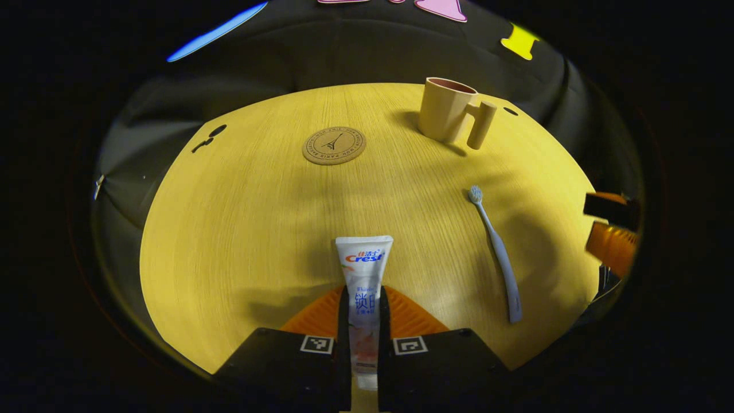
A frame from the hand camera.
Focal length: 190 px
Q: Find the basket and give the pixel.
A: The camera can't see the basket from here.
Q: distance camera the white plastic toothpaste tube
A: 12.8 centimetres
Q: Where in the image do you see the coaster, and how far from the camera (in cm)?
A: [334, 145], 23.1 centimetres
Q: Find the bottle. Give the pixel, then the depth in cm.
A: I don't see the bottle anywhere in the frame.
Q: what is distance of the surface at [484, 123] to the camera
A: 16.6 centimetres
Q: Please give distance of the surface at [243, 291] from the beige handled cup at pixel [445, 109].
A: 33.3 centimetres
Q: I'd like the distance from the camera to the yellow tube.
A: There isn't a yellow tube in this view.
